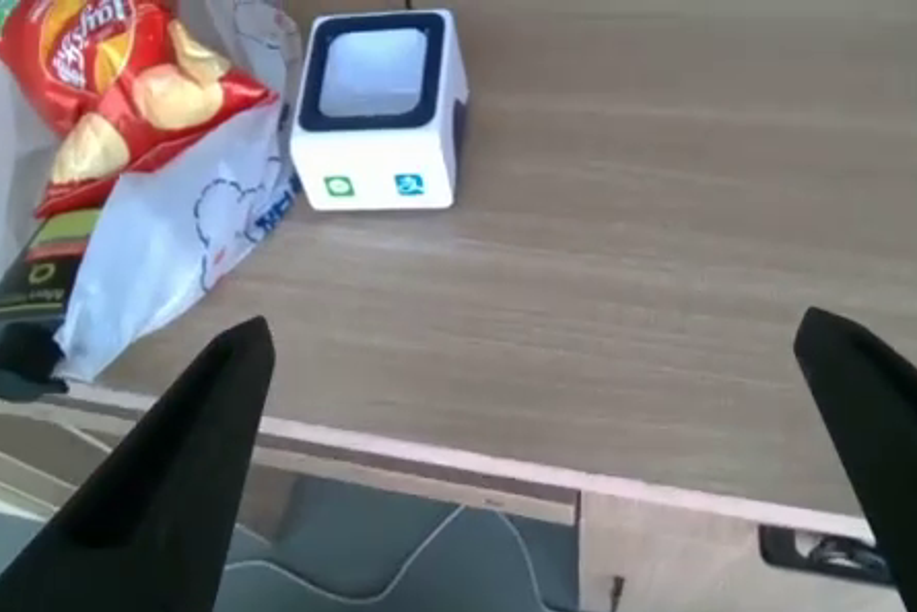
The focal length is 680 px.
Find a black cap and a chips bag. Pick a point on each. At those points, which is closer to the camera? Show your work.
Black cap: at (13, 374), depth ≈ 36.0 cm
Chips bag: at (132, 89), depth ≈ 40.4 cm
Compare the depths: 36.0 < 40.4
Answer: black cap
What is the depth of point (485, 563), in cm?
101.1
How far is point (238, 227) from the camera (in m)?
0.42
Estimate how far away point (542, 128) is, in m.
0.47
